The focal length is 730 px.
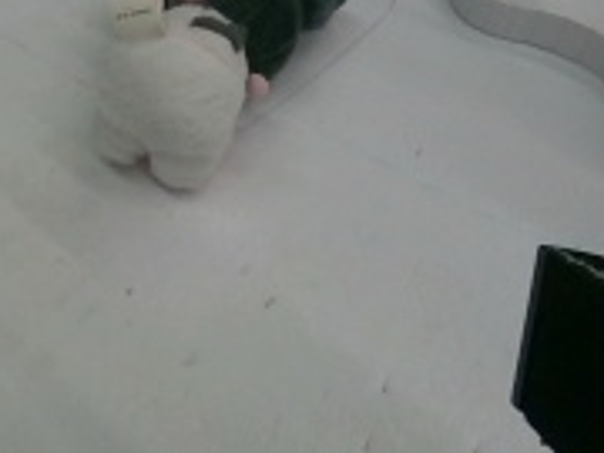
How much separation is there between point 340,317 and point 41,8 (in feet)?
0.68

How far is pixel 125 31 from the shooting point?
0.23m

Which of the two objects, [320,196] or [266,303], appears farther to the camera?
[320,196]

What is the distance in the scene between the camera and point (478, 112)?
11.74 inches

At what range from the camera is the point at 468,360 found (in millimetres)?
221

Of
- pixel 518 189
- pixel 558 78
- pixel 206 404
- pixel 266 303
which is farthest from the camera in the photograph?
pixel 558 78

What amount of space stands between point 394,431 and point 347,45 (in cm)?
17.8

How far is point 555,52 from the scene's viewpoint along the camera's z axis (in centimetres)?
32.9

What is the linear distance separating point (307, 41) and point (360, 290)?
0.13 meters

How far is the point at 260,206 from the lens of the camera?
254mm

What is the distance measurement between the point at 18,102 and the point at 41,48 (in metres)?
0.04

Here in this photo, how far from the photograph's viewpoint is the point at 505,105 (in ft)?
0.99

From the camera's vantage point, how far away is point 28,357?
0.20 metres

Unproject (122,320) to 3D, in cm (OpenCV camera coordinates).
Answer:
(-5.5, 2.9, 21.6)

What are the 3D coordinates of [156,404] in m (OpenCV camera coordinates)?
(-0.041, 0.050, 0.199)

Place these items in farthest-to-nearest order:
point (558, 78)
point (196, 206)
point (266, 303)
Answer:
point (558, 78) → point (196, 206) → point (266, 303)

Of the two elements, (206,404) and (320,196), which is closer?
(206,404)

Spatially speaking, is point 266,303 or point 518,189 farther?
point 518,189

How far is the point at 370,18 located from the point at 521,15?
2.34 inches

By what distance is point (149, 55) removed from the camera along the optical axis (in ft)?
0.73

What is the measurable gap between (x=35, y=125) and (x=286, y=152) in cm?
9.7

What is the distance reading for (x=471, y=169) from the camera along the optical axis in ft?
0.91

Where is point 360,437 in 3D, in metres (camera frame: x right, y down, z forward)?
(0.015, 0.057, 0.200)
